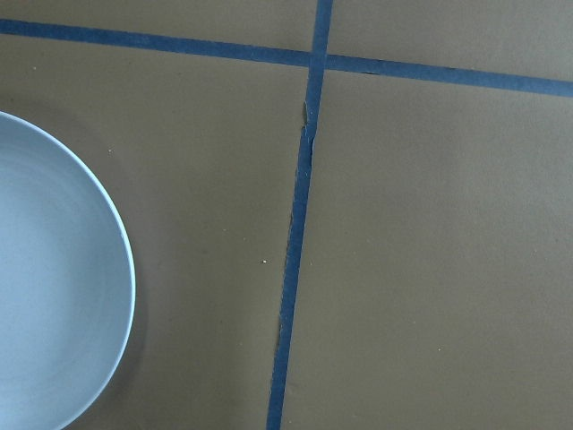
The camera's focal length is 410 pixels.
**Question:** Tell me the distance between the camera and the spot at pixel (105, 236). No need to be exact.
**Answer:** Around 0.28 m.

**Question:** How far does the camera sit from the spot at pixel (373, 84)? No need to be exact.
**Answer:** Around 0.28 m.

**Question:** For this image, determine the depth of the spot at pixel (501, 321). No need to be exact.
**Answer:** Around 0.29 m.

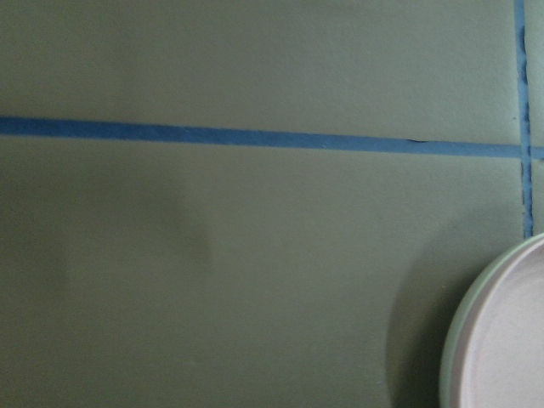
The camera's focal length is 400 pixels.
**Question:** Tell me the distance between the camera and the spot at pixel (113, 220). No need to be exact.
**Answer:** Around 0.22 m.

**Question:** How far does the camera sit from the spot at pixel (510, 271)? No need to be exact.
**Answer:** Around 0.27 m.

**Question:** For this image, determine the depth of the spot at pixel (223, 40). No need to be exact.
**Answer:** Around 0.25 m.

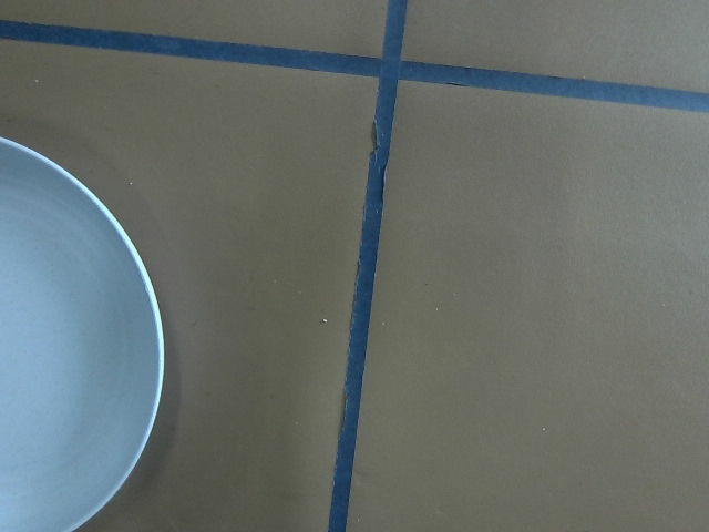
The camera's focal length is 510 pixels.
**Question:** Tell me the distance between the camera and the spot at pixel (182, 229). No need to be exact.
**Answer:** Around 0.28 m.

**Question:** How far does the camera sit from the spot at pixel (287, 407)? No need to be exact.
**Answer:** Around 0.29 m.

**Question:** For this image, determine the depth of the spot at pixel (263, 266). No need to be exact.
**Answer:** Around 0.28 m.

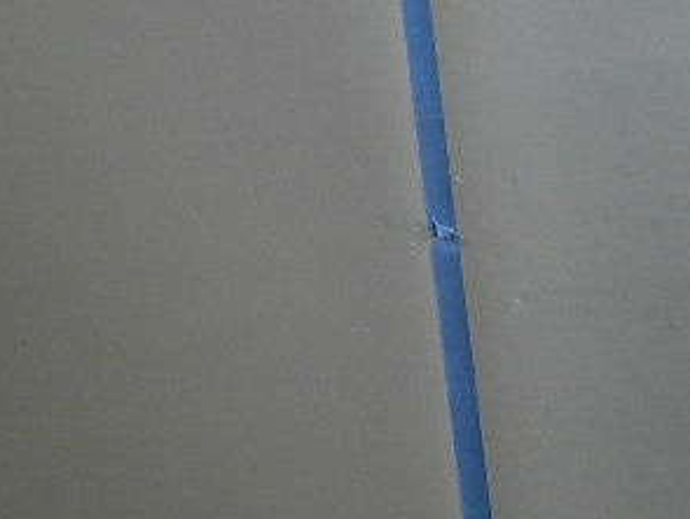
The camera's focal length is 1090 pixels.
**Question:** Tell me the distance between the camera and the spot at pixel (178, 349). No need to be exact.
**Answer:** Around 0.37 m.

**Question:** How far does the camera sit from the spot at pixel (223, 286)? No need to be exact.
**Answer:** Around 0.37 m.

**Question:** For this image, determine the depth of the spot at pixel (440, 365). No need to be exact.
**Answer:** Around 0.37 m.

